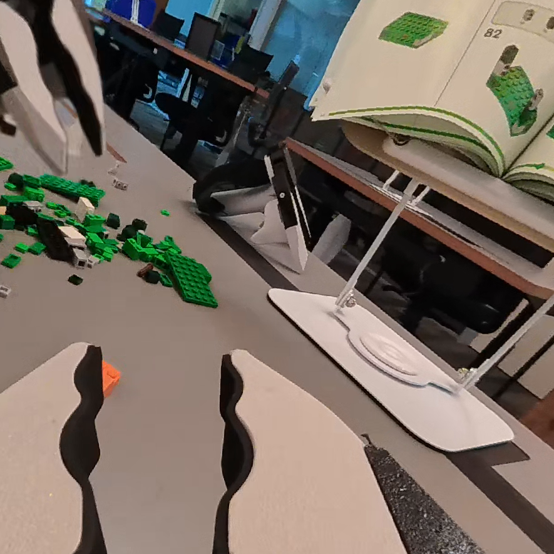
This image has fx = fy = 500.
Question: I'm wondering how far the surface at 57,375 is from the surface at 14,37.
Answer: 26.5 centimetres

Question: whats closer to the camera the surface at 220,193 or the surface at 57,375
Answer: the surface at 57,375

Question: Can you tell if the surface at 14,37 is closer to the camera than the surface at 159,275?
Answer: yes

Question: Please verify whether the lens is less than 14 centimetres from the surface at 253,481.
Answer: yes

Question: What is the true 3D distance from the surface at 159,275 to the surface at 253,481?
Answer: 34.5 centimetres

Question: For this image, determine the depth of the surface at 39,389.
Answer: 9.6 centimetres

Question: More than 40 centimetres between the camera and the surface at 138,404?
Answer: no

